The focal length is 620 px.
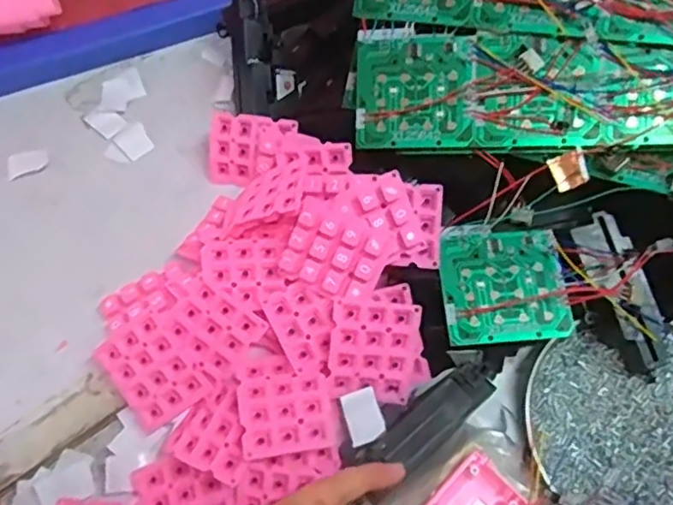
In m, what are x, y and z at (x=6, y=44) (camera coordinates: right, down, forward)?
(-0.246, -0.155, 0.459)

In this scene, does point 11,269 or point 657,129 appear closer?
point 657,129

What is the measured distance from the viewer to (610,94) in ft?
1.173

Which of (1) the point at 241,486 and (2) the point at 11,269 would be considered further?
(2) the point at 11,269

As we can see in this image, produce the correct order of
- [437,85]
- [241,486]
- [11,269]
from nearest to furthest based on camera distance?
[241,486] → [437,85] → [11,269]

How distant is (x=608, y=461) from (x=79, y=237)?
1.213 feet

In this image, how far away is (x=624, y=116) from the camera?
0.356 meters

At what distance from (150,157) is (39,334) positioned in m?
0.145

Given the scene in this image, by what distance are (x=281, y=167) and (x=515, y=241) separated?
0.155 metres

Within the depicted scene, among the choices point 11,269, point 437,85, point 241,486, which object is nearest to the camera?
point 241,486

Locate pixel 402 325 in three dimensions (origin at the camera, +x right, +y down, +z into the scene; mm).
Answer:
(39, 43, 359)

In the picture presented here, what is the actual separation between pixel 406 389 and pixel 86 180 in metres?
0.273

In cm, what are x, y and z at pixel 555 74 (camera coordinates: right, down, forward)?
(12.9, -10.5, 36.3)

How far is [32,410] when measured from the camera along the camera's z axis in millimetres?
369

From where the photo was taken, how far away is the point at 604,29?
355 millimetres

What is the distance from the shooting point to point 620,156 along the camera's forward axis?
36.5 centimetres

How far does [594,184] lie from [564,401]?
0.430 ft

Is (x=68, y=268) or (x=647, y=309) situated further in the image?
(x=68, y=268)

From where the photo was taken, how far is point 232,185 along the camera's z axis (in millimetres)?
438

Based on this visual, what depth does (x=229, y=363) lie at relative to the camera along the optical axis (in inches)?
14.25

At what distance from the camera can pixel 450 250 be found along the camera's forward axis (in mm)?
374

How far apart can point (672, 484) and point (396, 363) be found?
0.167 metres

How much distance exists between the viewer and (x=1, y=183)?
1.452ft
